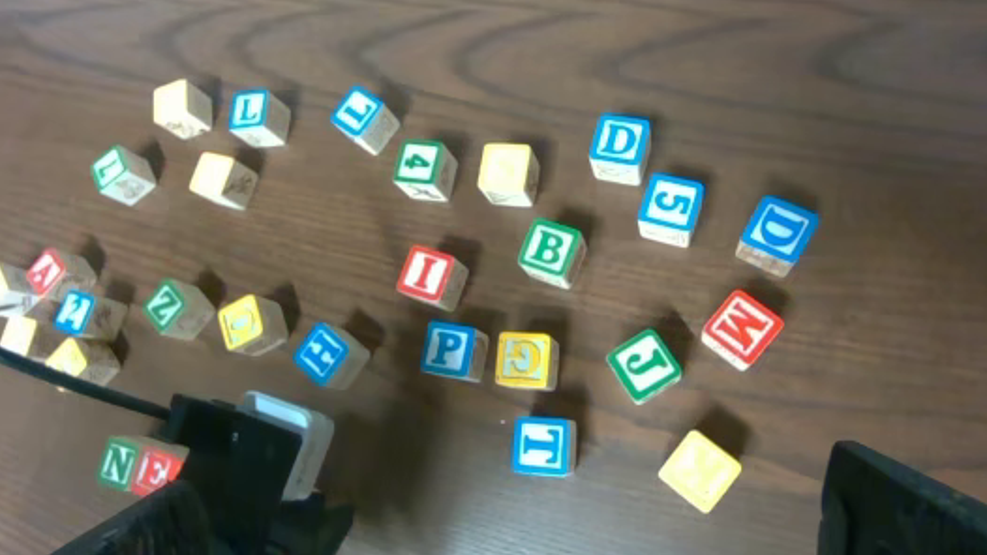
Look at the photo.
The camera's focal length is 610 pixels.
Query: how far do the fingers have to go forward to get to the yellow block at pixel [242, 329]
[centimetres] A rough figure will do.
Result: 28 cm
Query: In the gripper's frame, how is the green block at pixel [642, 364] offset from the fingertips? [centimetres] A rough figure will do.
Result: right 8 cm, then down 10 cm, then forward 21 cm
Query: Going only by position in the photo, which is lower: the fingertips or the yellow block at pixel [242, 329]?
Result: the fingertips
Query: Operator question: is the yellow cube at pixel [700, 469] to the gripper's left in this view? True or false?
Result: false
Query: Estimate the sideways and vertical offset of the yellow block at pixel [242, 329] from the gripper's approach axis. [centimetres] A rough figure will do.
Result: left 17 cm, then down 12 cm
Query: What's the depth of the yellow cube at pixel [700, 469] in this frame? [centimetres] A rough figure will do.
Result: 31 cm
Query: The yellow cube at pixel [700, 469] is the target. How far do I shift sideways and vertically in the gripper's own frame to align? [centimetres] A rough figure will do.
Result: right 10 cm, then down 14 cm
